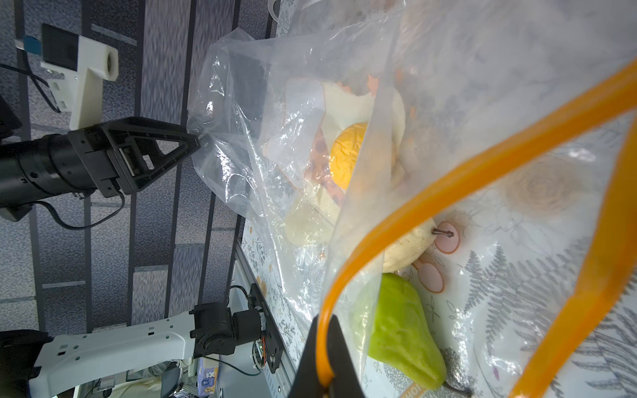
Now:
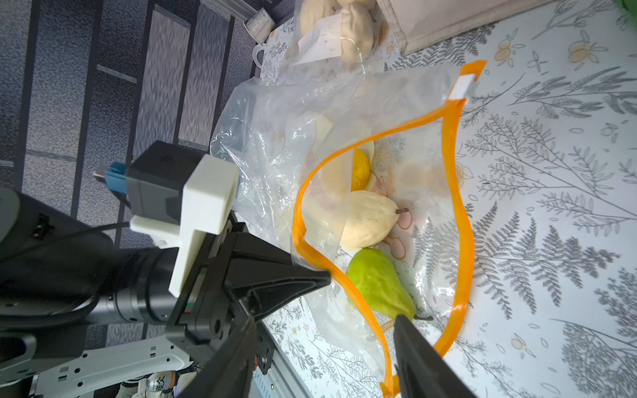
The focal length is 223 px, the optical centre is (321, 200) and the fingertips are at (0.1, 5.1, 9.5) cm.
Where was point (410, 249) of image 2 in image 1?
[456, 284]
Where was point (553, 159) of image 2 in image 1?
out of view
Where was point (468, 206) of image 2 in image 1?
[582, 241]
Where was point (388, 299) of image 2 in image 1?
[408, 357]
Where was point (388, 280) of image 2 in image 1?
[411, 334]
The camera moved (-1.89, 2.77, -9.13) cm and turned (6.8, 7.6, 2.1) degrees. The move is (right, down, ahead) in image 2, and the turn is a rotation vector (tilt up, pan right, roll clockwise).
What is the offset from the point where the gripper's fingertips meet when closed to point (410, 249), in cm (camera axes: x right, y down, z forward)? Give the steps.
In image 1: (456, 284)
Lens distortion: small
Without the rotation = (456, 284) rotated by (-6.8, -7.6, -2.1) degrees = (427, 304)
Parallax in y = 304 - 249 = 55 px
Pixels from centre = 304 - 200 = 104 px
Depth = (focal length · move down - pixels from centre · move ahead) / parallax = (223 · 2.77 - 104 · (-9.13)) / 55 = (617.71 - (-949.52)) / 55 = 1567.23 / 55 = 28.5 cm
Right of the camera ≈ 11.4 cm
Down from the camera ≈ 5.8 cm
Offset = (right, down, depth) - fingertips = (11.4, 5.8, 28.5) - (0.1, 5.1, 9.5) = (11.3, 0.7, 19.0) cm
Is that point where the fingertips would close? no
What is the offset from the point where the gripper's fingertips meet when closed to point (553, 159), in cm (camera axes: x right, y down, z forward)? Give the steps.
In image 1: out of view, so can't triangulate
Estimated depth ≈ 19.5 cm
Right of the camera ≈ 20.3 cm
Down from the camera ≈ -3.4 cm
Offset = (right, down, depth) - fingertips = (20.3, -3.4, 19.5) - (0.1, 5.1, 9.5) = (20.2, -8.5, 10.0) cm
Is that point where the fingertips would close? no
